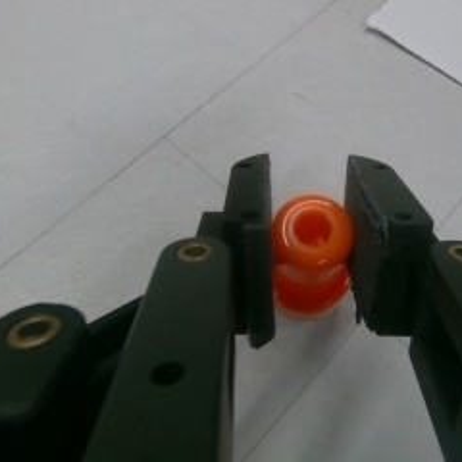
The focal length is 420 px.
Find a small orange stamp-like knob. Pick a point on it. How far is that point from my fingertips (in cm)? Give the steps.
Where the fingertips would meet: at (297, 213), depth ≈ 10.8 cm
Small orange stamp-like knob: at (310, 231), depth ≈ 10.6 cm
Forward = object depth - fingertip depth = 10.6 - 10.8 = -0.2 cm
Right of the fingertips ≈ 0.3 cm
Down from the fingertips ≈ 0.5 cm
Distance = sqrt(forward^2 + right^2 + down^2) = sqrt((-0.2)^2 + 0.3^2 + 0.5^2) = 0.6 cm
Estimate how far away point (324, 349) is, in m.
0.119
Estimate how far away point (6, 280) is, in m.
0.126
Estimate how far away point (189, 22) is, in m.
0.169
